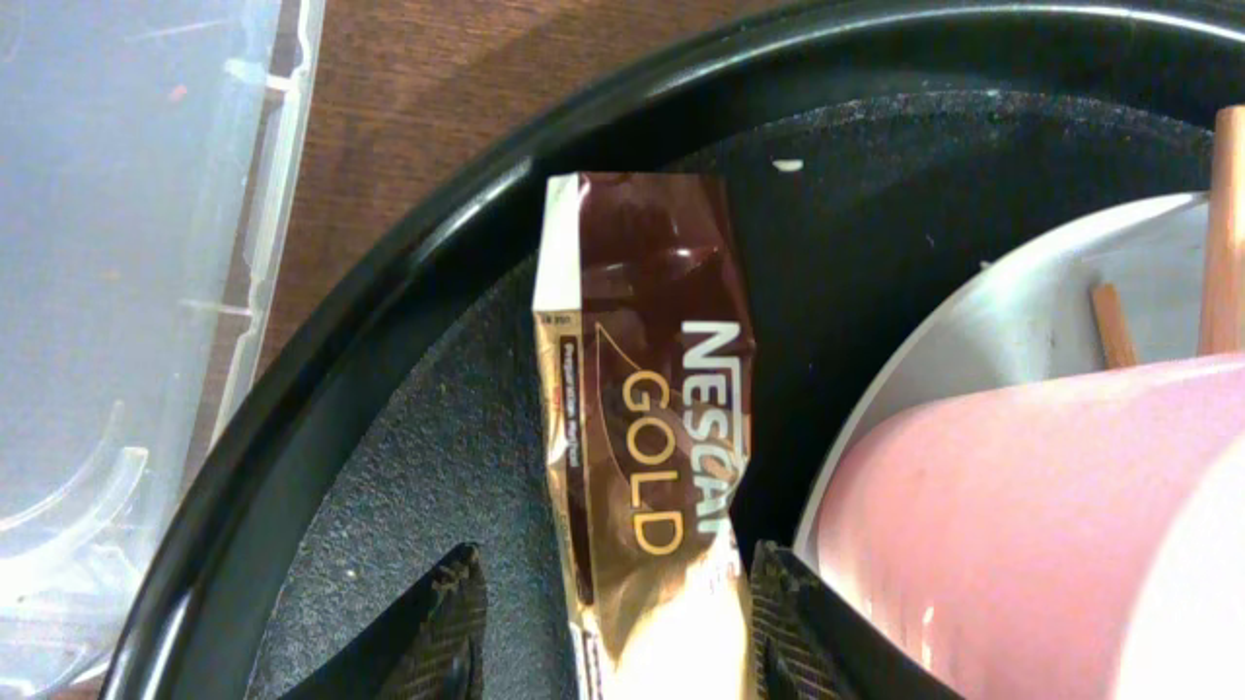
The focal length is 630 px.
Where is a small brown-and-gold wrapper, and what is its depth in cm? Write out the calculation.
Position in the image: (646, 347)
Opposite edges: (548, 437), (748, 433)
Size in the image = sqrt((748 - 548)^2 + (437 - 433)^2) = 200 px
Real size ≈ 3.3 cm
Depth = focal length * real size / size in the image = 630 * 3.3 / 200 = 10.4 cm
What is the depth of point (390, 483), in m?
0.127
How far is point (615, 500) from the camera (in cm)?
10.4
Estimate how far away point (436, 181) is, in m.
0.134
